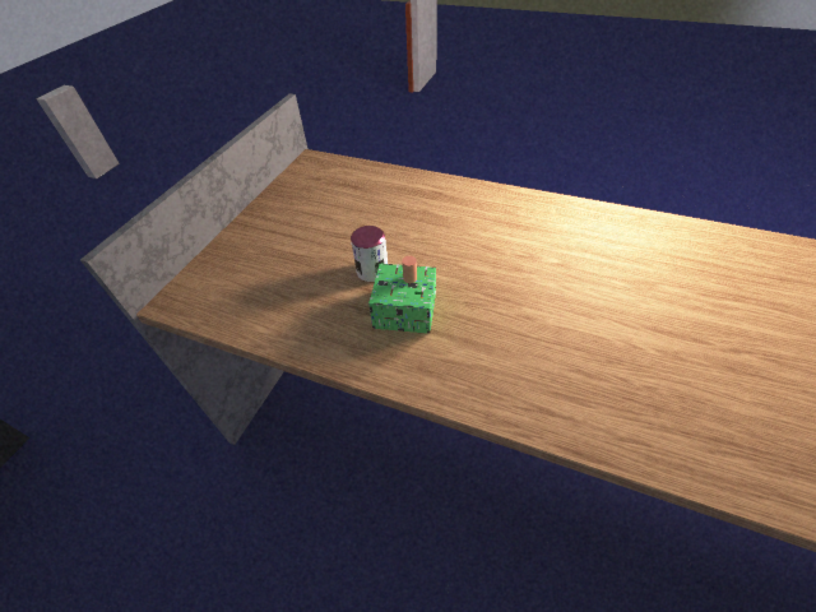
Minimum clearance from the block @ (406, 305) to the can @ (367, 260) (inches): 0.9 inches
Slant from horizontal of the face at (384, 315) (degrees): 90 deg
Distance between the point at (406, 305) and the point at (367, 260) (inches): 6.4 inches
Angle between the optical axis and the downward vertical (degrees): 41 deg
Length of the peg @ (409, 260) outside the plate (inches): 1.9 inches
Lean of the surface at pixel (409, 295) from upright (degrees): 88 deg
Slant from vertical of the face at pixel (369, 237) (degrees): 89 deg
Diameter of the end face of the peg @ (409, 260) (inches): 1.1 inches
